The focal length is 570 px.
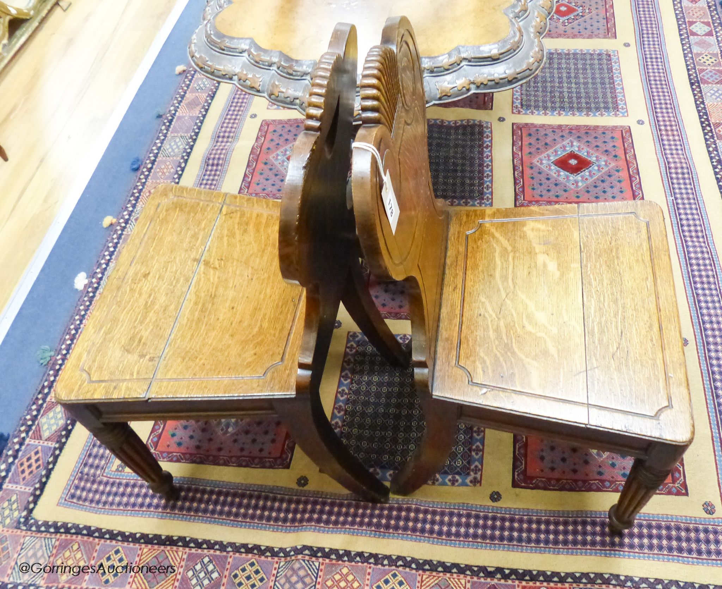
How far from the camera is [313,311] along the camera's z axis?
1.04 meters

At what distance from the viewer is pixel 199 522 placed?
1501 millimetres

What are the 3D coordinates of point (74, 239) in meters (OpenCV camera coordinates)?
(-1.08, -0.21, 2.13)

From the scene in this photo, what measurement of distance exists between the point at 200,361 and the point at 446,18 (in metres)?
1.04

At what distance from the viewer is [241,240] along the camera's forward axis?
1.35 m

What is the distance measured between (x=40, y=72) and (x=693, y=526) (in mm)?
3264

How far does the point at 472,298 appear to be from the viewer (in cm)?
122

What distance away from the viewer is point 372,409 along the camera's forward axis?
5.35 ft

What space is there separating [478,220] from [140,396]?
32.9 inches

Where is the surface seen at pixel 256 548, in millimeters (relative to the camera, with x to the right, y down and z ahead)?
(-269, 651, 1451)

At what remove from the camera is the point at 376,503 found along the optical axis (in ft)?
4.88

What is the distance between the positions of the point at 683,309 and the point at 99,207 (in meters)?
2.10

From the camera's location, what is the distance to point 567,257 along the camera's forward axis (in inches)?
48.8

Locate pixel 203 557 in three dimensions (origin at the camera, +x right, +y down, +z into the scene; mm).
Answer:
(-403, 674, 1453)

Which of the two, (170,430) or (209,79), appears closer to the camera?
(170,430)

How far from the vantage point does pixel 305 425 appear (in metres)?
1.20

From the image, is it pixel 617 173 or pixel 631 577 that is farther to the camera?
pixel 617 173

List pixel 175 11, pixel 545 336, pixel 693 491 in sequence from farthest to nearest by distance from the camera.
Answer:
1. pixel 175 11
2. pixel 693 491
3. pixel 545 336

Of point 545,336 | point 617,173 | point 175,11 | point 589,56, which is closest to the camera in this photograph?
point 545,336

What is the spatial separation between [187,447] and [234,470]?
0.17 metres

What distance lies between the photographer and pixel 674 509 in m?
1.41

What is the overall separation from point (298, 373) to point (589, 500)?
86 centimetres

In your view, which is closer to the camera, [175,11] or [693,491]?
[693,491]
